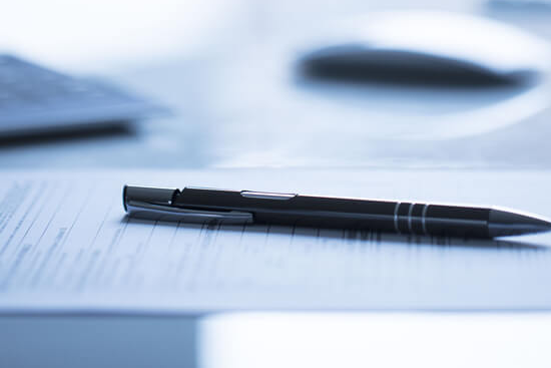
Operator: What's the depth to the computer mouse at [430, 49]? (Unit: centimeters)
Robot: 83.1 cm
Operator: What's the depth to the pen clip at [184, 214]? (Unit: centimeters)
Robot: 63.7 cm
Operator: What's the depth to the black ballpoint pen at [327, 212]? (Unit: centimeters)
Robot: 62.4 cm
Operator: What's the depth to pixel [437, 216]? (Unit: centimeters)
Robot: 61.3 cm
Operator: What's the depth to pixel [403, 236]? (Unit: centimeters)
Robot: 61.8 cm
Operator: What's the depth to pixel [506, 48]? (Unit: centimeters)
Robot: 83.5 cm
